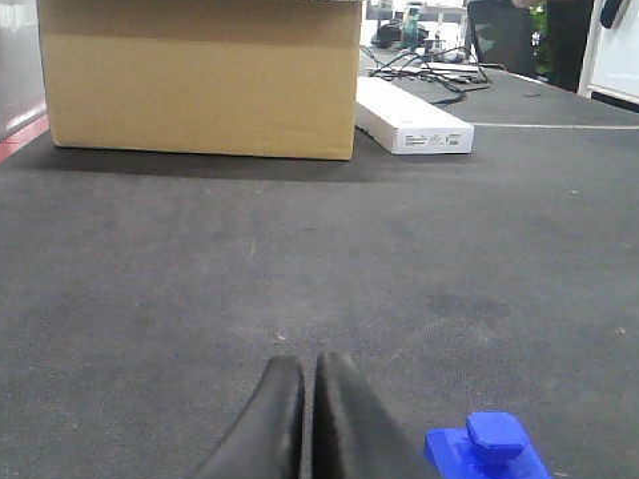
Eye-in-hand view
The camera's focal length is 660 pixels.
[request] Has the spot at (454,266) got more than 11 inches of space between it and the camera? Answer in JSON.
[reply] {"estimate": true}
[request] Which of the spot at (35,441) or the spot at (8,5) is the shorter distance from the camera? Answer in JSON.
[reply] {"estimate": "spot at (35,441)"}
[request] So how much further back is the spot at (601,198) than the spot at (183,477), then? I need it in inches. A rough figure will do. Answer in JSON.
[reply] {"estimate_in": 21}
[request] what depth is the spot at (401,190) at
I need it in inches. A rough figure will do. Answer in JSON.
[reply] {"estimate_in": 34}
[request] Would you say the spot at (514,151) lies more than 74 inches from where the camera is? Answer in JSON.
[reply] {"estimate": false}
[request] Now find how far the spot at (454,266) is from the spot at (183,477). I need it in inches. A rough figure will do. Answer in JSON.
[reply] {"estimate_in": 15}
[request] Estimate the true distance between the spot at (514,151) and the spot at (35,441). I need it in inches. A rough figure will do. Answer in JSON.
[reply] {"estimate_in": 37}
